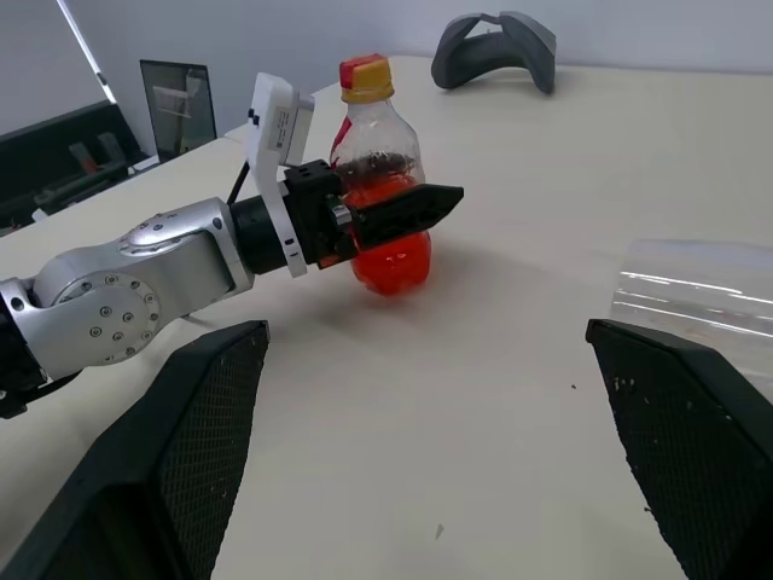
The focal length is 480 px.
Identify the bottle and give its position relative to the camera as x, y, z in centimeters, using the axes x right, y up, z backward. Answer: [-0.3, 8.1, -29.1]
